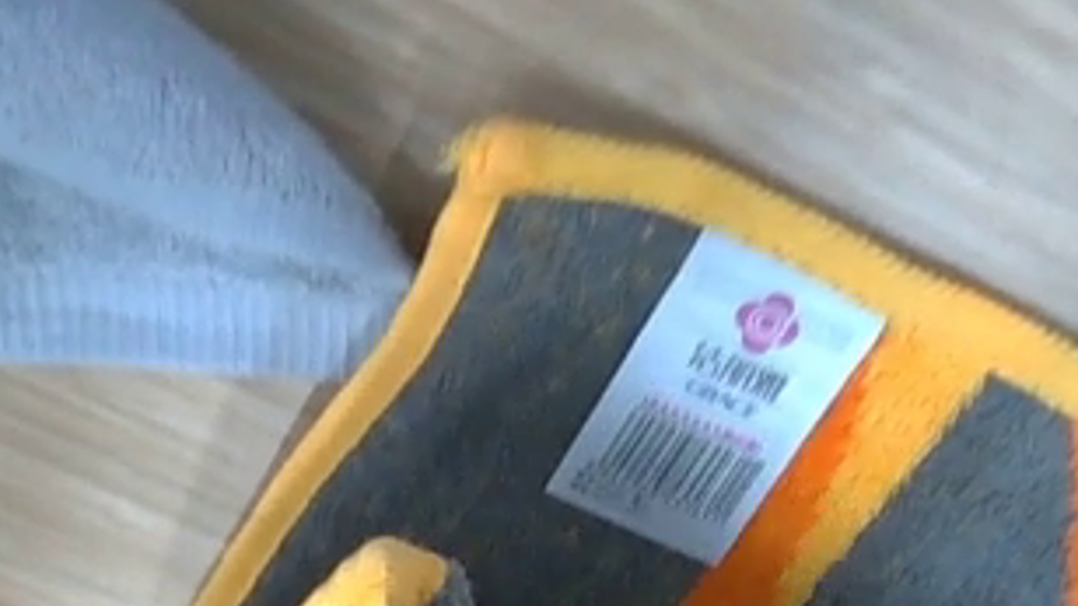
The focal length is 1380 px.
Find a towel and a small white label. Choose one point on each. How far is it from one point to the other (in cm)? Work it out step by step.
Towel: pixel (841, 562), depth ≈ 21.5 cm
Small white label: pixel (750, 345), depth ≈ 19.6 cm
Gap across the image ≈ 3.7 cm
Depth gap = 21.5 - 19.6 = 1.9 cm
Straight-line distance = √(gap across the image² + depth gap²) = √(3.7² + 1.9²) = 4.2 cm
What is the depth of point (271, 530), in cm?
22.0
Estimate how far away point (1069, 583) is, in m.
0.217
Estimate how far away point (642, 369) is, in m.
0.200
